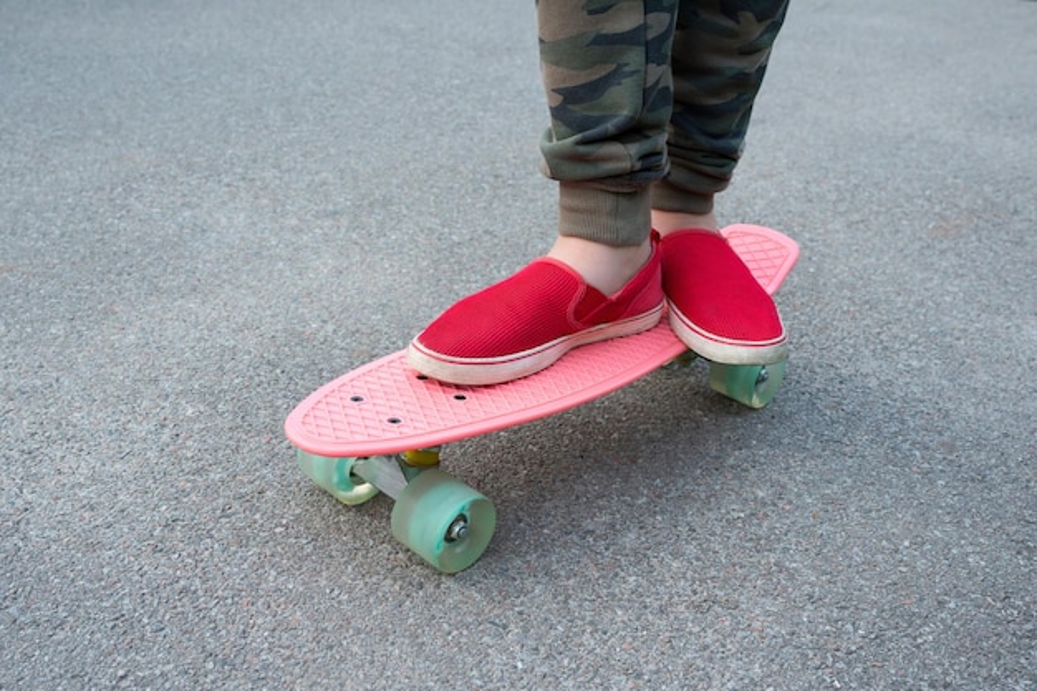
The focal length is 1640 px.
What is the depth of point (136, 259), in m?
1.500
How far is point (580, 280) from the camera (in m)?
1.162
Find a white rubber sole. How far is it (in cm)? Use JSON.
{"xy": [524, 358], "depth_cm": 114.0}
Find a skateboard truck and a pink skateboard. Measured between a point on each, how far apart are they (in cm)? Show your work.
Skateboard truck: pixel (416, 501), depth ≈ 107.0 cm
Pink skateboard: pixel (434, 415), depth ≈ 109.6 cm
Offset across the image ≈ 5.6 cm
Depth offset = 109.6 − 107.0 = 2.6 cm
Distance = √(offset across the image² + depth offset²) = √(5.6² + 2.6²) = 6.2 cm
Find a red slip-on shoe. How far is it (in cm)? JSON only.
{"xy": [534, 323], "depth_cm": 113.9}
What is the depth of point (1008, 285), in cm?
153.6
